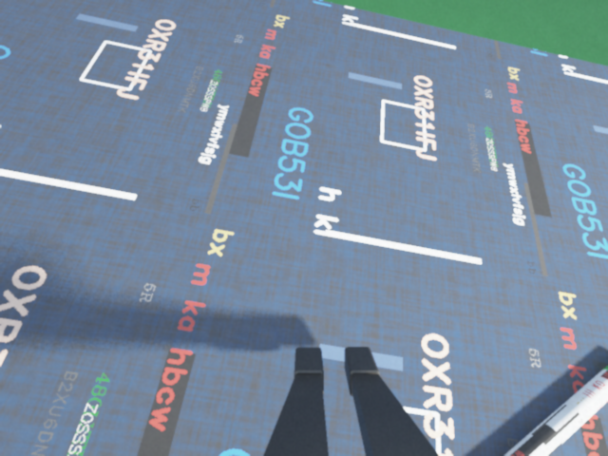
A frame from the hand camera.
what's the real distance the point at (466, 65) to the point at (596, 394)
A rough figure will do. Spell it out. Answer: twenty-one centimetres
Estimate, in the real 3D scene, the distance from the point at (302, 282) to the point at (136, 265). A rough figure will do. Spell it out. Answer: seven centimetres
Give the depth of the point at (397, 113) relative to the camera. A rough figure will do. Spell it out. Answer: twenty-one centimetres
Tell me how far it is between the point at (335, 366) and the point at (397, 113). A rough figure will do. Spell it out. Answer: fifteen centimetres
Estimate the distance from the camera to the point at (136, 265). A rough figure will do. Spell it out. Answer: fifteen centimetres
